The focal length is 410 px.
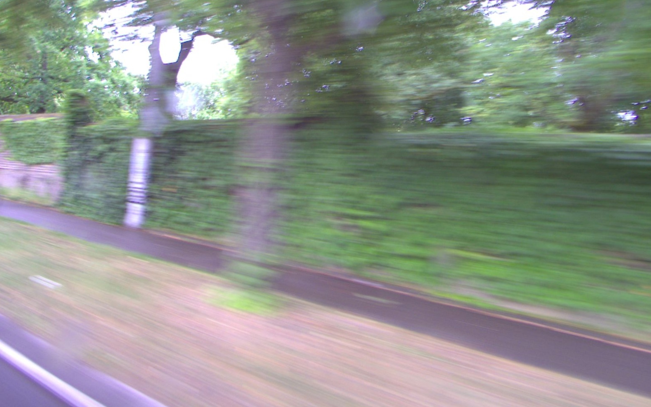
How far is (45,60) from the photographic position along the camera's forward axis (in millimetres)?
27282

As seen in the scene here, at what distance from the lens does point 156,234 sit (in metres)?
9.10

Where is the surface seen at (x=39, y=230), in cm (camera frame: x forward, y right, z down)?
(746, -529, 49)

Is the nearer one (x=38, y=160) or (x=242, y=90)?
(x=242, y=90)

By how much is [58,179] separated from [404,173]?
32.4ft

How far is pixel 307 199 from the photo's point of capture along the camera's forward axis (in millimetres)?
7727

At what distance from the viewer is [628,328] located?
549 cm

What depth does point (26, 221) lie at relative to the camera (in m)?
8.08

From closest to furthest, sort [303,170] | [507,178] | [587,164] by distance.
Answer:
[587,164], [507,178], [303,170]

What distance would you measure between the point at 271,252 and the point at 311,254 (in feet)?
9.75

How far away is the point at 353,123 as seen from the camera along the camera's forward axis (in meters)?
7.34

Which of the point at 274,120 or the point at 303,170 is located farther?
the point at 303,170

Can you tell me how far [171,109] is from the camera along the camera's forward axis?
478 inches

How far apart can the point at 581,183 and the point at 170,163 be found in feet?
26.1

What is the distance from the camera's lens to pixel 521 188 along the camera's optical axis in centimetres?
603

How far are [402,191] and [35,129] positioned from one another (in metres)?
11.8

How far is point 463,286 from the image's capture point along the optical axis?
652 centimetres

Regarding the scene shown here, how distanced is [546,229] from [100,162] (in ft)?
33.8

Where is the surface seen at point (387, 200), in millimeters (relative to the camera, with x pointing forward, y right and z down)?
(6771, 1004, -53)

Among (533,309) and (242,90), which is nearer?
(533,309)

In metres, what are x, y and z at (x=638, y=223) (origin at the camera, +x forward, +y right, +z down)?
(5.43, 3.97, 0.25)

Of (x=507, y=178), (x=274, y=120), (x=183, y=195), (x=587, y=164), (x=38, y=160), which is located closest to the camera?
(x=274, y=120)

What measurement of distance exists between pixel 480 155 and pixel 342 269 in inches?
111
